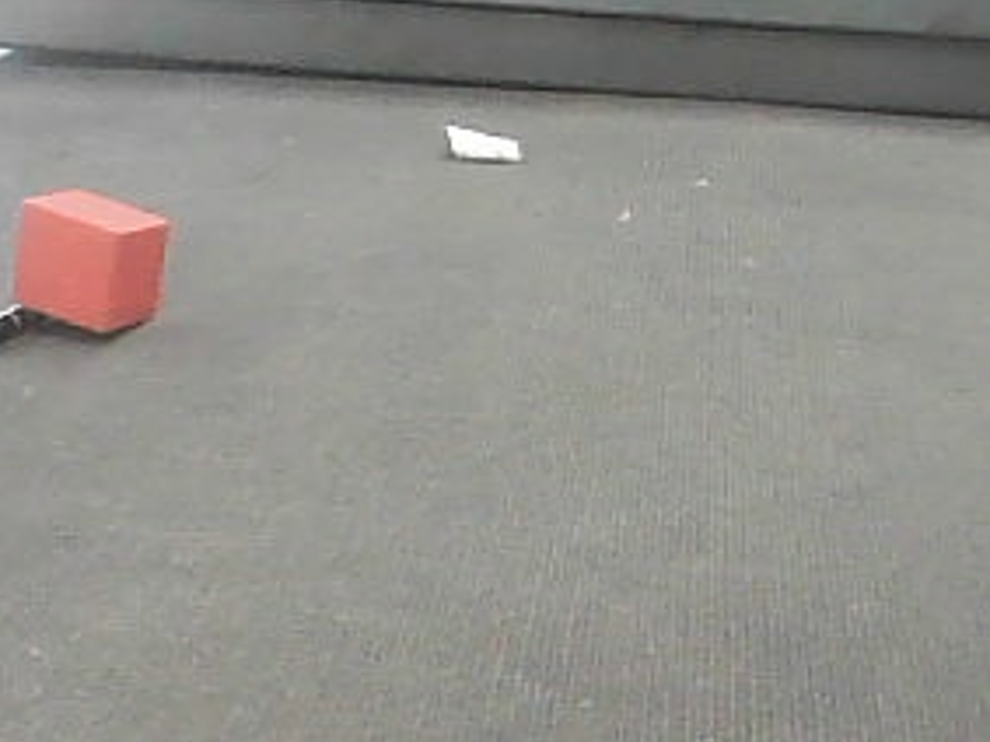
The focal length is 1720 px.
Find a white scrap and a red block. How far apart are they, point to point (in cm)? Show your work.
White scrap: at (474, 148), depth ≈ 82.5 cm
Red block: at (92, 253), depth ≈ 56.1 cm
Difference in the image plane ≈ 14.8 cm
Depth difference = 82.5 - 56.1 = 26.4 cm
Distance = √(difference in the image plane² + depth difference²) = √(14.8² + 26.4²) = 30.3 cm
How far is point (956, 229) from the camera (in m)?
0.759
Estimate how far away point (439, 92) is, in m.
0.954
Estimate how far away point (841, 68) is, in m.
0.955
